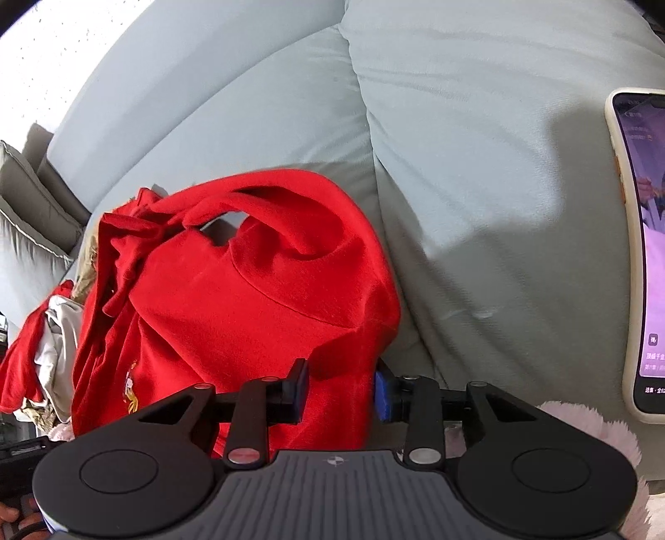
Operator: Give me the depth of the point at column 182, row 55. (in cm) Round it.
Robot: Its depth is about 40 cm.
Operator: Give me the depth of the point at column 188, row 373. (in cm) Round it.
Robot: Its depth is about 17 cm.
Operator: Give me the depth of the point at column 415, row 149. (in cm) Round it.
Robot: Its depth is about 19 cm.
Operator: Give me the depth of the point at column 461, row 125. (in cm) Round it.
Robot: Its depth is about 16 cm.
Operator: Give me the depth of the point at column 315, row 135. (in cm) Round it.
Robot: Its depth is about 27 cm.
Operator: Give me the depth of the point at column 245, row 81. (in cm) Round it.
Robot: Its depth is about 40 cm.
